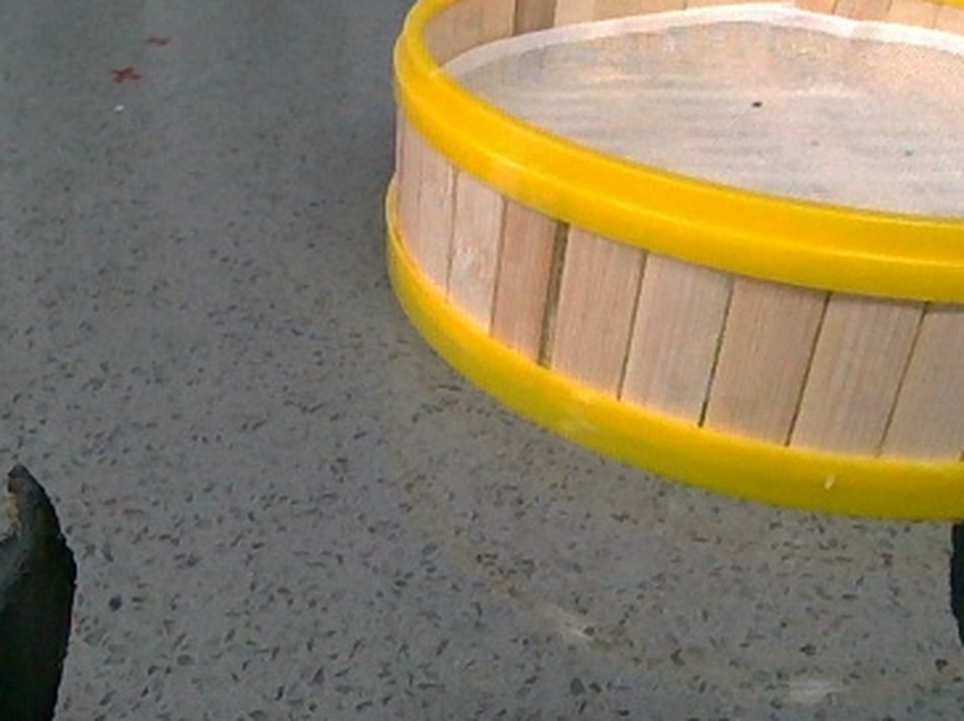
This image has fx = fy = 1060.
If the hand keeps moving straight where it points, how far until the fingertips are level with the wooden steamer basket at (735, 342)?
a. 102 millimetres b. 18 millimetres c. 57 millimetres d. 32 millimetres
a.

For the next grasp on the wooden steamer basket at (735, 342), shift left or shift right?
a. right b. left
a.

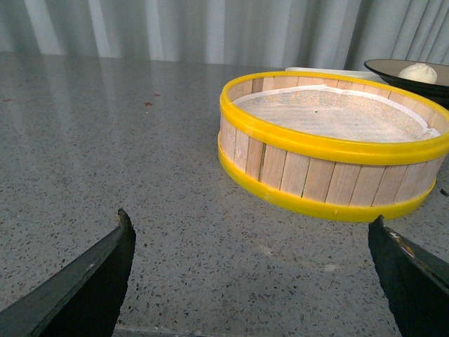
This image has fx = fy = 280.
If the hand keeps moving straight where it points, how far until the fingertips are level with the wooden steamer basket at (311, 175)?
a. 865 millimetres b. 101 millimetres c. 207 millimetres d. 423 millimetres
b.

For the next grasp on the wooden steamer basket at (311, 175), shift left or shift right?
a. right b. left
a.

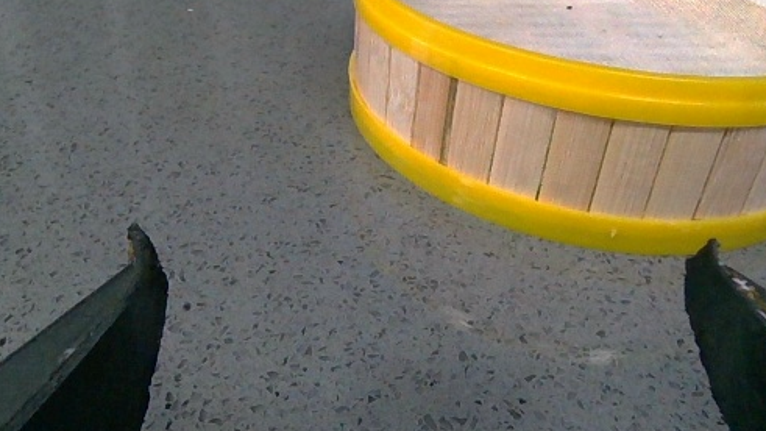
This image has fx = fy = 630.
If the hand keeps moving straight where it points, how far until the fingertips are level with the wooden steamer basket at (592, 155)?
a. 96 millimetres b. 182 millimetres c. 342 millimetres d. 643 millimetres
a.

For the next grasp on the wooden steamer basket at (592, 155), shift left or shift right?
a. right b. left
a.

